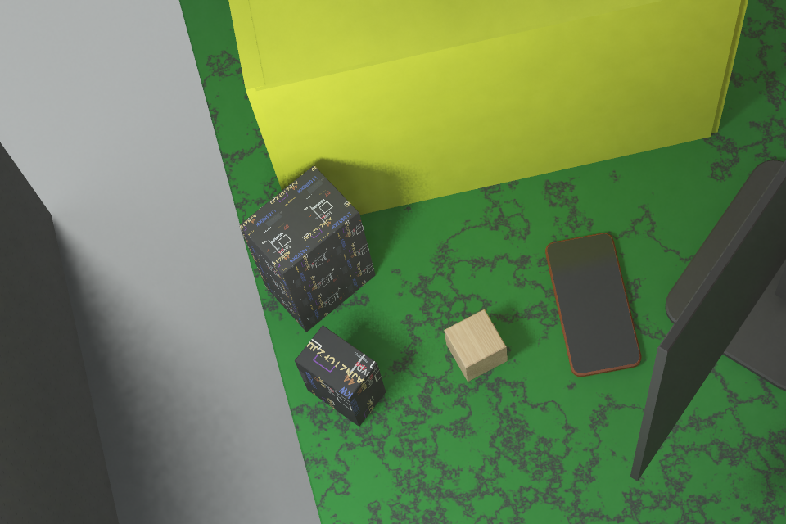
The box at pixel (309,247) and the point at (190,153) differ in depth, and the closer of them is the box at pixel (309,247).
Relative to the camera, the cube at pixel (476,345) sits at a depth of 1.58 metres.
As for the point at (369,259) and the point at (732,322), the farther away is the point at (369,259).
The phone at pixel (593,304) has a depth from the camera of 1.63 metres.
